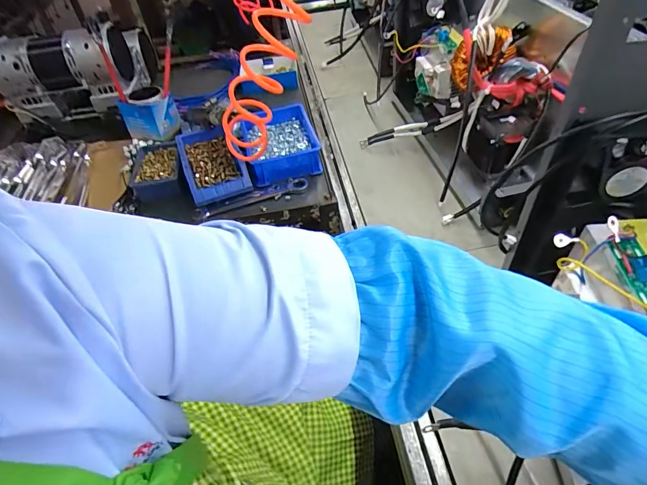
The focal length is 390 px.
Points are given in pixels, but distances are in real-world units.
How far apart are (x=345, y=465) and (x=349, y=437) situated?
0.132 ft

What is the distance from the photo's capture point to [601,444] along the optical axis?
6.72 inches

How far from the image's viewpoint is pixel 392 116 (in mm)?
1061

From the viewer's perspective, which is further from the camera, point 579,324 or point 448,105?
point 448,105

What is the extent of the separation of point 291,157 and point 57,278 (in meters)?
0.67

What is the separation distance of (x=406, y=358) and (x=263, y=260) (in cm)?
8.7

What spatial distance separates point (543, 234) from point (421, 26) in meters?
0.65

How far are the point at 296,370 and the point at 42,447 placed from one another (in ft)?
0.35

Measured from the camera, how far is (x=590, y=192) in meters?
0.45

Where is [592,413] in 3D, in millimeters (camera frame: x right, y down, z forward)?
(116, 73, 168)

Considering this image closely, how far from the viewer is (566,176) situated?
16.86 inches

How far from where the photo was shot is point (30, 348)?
0.15m

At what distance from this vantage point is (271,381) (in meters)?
0.19

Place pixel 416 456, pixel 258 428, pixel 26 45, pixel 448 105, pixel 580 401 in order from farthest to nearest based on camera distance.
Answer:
pixel 26 45
pixel 448 105
pixel 258 428
pixel 416 456
pixel 580 401

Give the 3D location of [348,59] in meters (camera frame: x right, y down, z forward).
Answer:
(0.078, -0.574, 1.225)

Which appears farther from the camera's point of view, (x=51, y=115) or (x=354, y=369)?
(x=51, y=115)

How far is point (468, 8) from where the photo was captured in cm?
84.8

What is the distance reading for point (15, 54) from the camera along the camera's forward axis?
0.88m

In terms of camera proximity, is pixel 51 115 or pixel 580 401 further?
pixel 51 115

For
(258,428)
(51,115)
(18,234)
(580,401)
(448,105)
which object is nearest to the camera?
(18,234)

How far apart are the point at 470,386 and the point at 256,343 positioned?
0.356 feet

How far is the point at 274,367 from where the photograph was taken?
18.4 centimetres

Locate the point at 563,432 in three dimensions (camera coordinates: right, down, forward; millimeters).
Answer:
(106, 84, 172)
